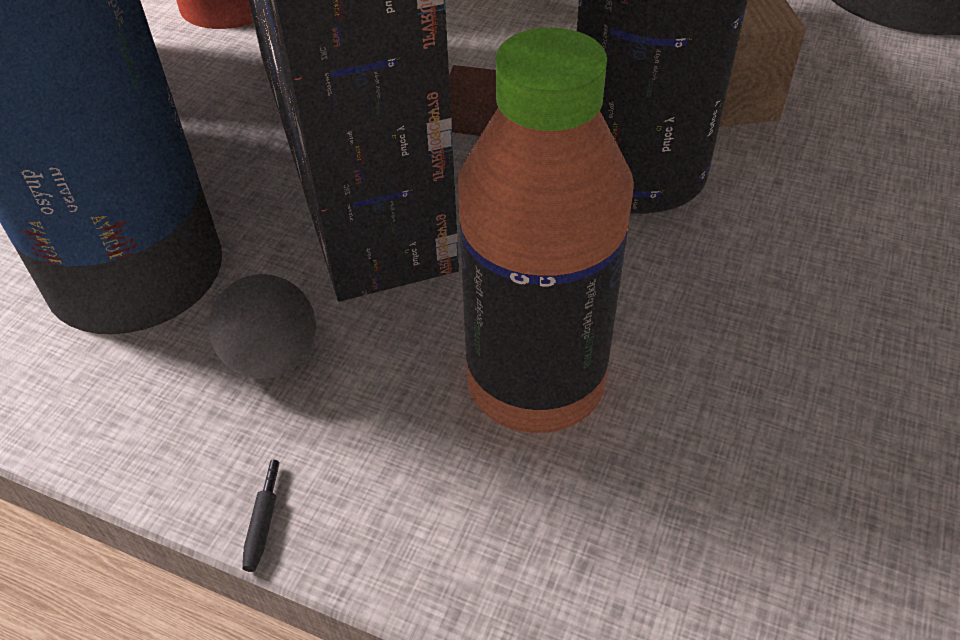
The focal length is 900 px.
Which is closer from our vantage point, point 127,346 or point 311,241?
point 127,346

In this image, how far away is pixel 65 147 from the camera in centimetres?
29.8

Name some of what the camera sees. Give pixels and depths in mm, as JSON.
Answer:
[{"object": "bottle", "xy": [543, 235], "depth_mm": 257}, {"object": "plug", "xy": [260, 521], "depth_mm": 303}]

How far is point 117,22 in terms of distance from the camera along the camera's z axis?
0.951 ft

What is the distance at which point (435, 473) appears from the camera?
321 millimetres

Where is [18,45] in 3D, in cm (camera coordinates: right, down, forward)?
(-13.9, -8.3, 27.0)

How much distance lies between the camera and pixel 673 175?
0.39 meters

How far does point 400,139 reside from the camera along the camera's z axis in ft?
1.07

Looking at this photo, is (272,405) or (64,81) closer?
(64,81)

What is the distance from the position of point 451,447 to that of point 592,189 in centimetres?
11.9

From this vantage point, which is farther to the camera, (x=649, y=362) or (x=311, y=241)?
(x=311, y=241)

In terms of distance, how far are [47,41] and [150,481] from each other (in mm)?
151

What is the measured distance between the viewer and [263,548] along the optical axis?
0.981ft

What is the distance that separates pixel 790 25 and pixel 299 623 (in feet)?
1.10

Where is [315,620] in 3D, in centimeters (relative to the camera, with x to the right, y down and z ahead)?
(-5.5, 10.0, 29.9)

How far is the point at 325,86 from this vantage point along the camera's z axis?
0.981ft

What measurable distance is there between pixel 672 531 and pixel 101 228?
23.0cm

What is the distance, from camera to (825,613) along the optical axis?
0.28 metres
